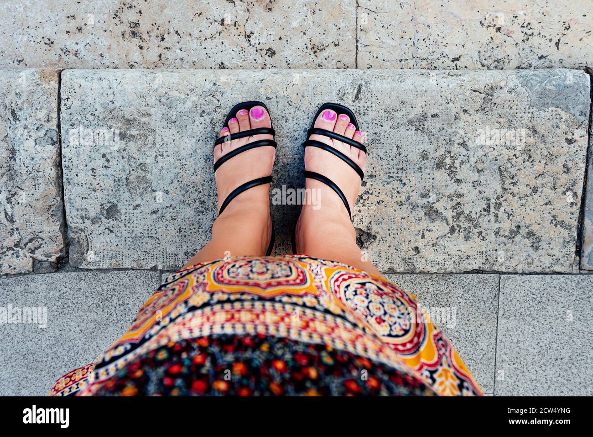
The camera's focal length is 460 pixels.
- How wide does the hand have to open to take the black strappy sandal seen at (243, 149)?
[A] 4.3 cm
[B] 9.3 cm
[C] 1.9 cm
- B
- longest dimension the black strappy sandal seen at (243, 149)
[A] 2.1 cm
[B] 10.3 cm
[C] 4.7 cm
[D] 22.5 cm
- D
- What distance is the black strappy sandal seen at (243, 149) from the camera at?
[A] 140.2 cm
[B] 65.9 cm
- B
